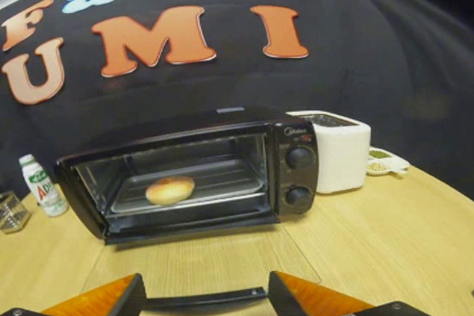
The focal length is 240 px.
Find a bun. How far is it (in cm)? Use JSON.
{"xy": [170, 190], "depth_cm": 34.1}
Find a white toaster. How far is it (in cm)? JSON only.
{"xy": [342, 134], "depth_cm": 34.6}
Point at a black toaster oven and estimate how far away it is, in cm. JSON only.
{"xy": [266, 192], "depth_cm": 34.1}
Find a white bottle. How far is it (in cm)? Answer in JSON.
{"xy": [44, 190], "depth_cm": 48.2}
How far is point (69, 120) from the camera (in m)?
0.763
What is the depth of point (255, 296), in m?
0.223
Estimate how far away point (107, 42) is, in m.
0.609
